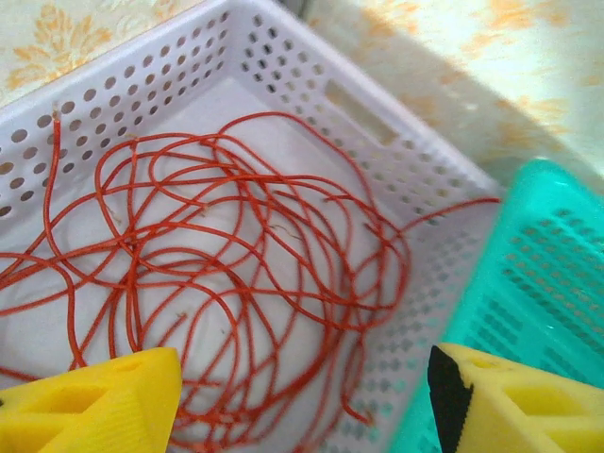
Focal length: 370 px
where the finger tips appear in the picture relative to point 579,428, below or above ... above
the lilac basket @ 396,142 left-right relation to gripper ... right
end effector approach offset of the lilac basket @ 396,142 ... 21.4 cm
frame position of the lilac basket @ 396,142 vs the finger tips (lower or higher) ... higher
